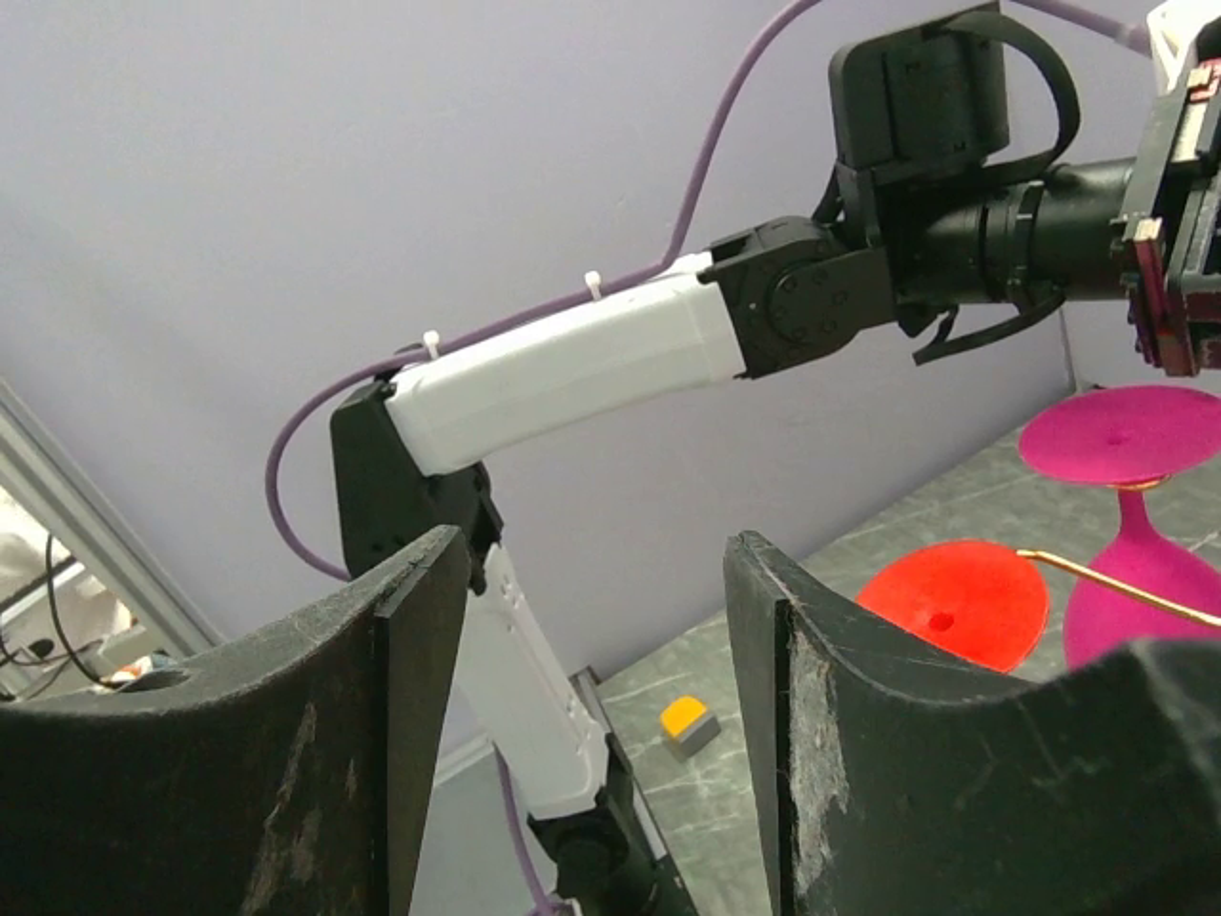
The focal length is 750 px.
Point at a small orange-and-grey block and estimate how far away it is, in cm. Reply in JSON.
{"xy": [689, 724], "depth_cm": 71.0}
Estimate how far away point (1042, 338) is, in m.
0.93
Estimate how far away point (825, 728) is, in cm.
8.0
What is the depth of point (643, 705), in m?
0.79
